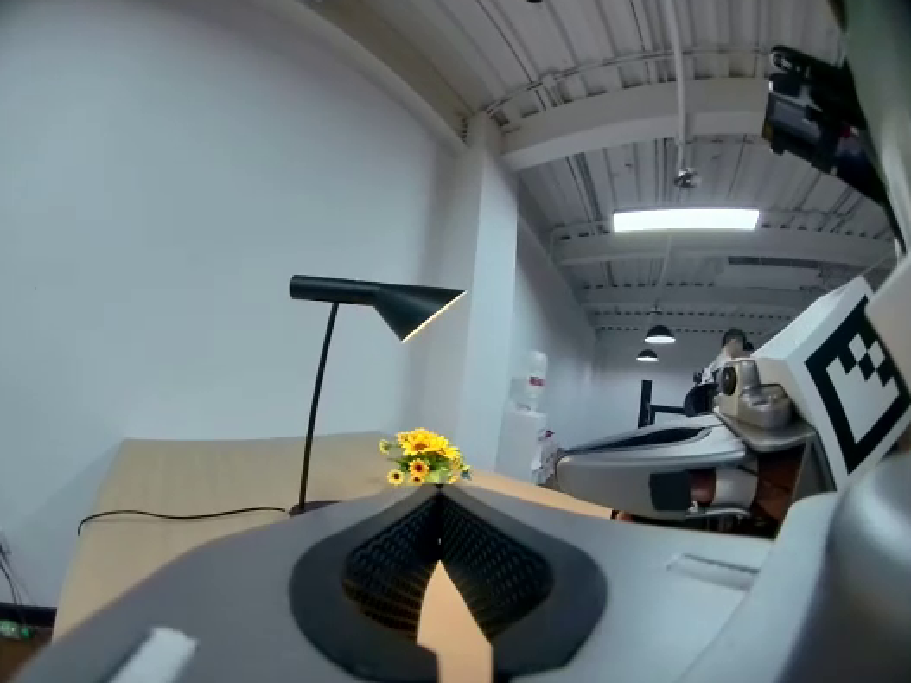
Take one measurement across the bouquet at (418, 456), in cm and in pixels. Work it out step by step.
Physical span ≈ 15.9 cm
Edge pixels: (390, 458), (461, 455)
Apparent span = √((461 - 390)² + (458 - 455)²) = 71 px
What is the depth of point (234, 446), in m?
0.656
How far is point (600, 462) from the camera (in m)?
0.114
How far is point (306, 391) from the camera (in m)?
0.917
